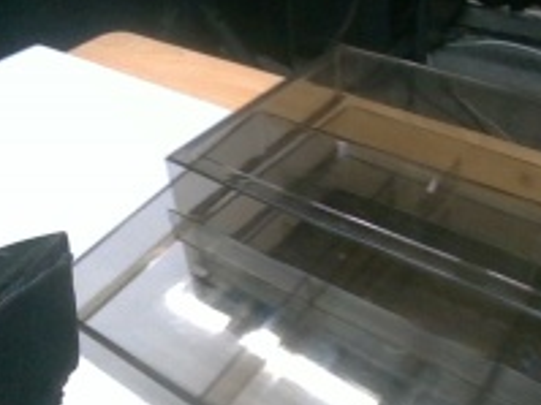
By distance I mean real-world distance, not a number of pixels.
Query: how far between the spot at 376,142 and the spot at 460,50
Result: 1707 mm
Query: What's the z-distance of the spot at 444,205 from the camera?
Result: 303 mm
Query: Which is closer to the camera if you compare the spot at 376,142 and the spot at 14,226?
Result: the spot at 376,142
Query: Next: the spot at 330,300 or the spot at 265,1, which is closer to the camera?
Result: the spot at 330,300
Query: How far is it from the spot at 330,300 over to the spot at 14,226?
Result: 254 mm
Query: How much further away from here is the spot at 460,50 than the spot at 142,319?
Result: 1563 mm
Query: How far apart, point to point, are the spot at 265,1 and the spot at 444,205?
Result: 1432 mm
